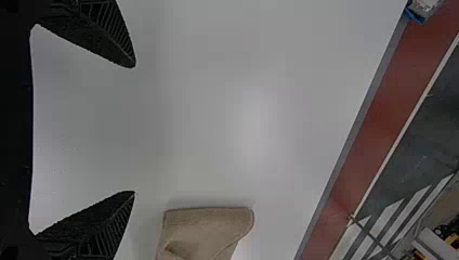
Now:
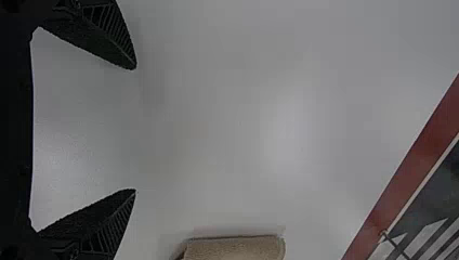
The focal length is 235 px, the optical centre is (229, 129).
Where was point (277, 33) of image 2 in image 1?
[224, 26]
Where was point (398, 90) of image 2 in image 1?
[334, 75]
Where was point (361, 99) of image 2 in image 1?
[303, 83]
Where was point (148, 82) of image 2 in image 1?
[114, 70]
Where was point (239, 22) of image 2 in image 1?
[190, 17]
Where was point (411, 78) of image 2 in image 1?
[343, 65]
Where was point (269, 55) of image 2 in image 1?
[218, 45]
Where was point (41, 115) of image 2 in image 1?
hidden
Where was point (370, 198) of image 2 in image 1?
[324, 174]
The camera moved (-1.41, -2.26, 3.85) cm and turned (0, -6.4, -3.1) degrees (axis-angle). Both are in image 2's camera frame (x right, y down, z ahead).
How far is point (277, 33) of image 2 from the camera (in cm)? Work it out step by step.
Same point in image 1: (224, 26)
Lens distortion: small
With the camera's turn undone = (224, 26) rotated by (0, 6.4, 3.1) degrees = (256, 26)
Disparity in x = 256 - 277 = -21 px
Pixels from centre = 256 - 229 = 27 px
Depth = (focal length × move right - pixels from centre × move ahead) / disparity = (235 × (-1.41) - 27 × 3.85) / (-21) = (-331.35 - 103.95) / (-21) = -435.3 / (-21) = 20.7 cm
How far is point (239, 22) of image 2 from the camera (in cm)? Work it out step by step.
Same point in image 1: (190, 17)
Lens distortion: small
With the camera's turn undone = (190, 17) rotated by (0, 6.4, 3.1) degrees = (223, 17)
Disparity in x = 223 - 239 = -16 px
Pixels from centre = 223 - 229 = -6 px
Depth = (focal length × move right - pixels from centre × move ahead) / disparity = (235 × (-1.41) - (-6) × 3.85) / (-16) = (-331.35 - (-23.1)) / (-16) = -308.25 / (-16) = 19.3 cm
